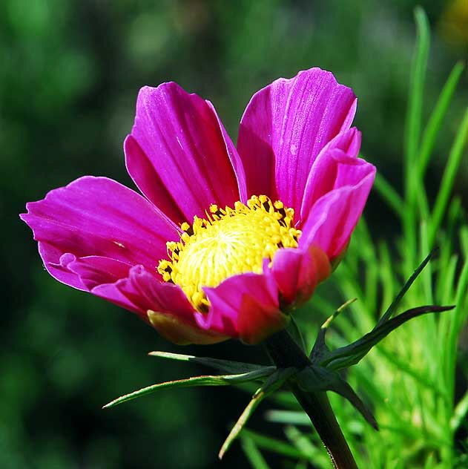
Prompt: Measure the thin green leaf at (x=414, y=133) to the flower disc florets at (x=228, y=246), straight line.
Response: 5.6 cm.

Prompt: Okay, the flower disc florets versus the green sepal at (x=196, y=383): which one's closer to the camera?
Response: The green sepal.

Prompt: Guess how far the flower petal at (x=96, y=226) is from the lens.
Response: 15.5 cm.

Prompt: Not the pixel distance, the real one: how far is the green sepal at (x=196, y=383) from the flower petal at (x=96, y=226)?
Response: 3.5 cm.

Prompt: Distance of the thin green leaf at (x=414, y=133) from the lens?
Response: 19.2 cm.

Prompt: Camera-to-pixel (x=252, y=233) range?
Response: 15.3 cm.

